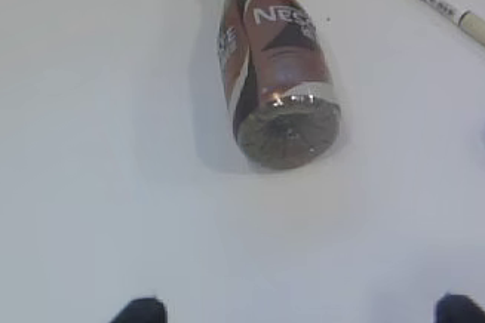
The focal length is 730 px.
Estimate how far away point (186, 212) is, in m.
0.385
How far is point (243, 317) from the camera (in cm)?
35.1
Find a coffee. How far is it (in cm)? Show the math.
Location: (272, 61)
Opposite edges: (218, 63), (320, 46)
Apparent span = sqrt((320 - 218)^2 + (63 - 46)^2) = 103 px
True span ≈ 5.6 cm
Distance from the camera = focal length * true span / apparent span = 730 * 5.6 / 103 = 39.7 cm
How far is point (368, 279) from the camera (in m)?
0.363
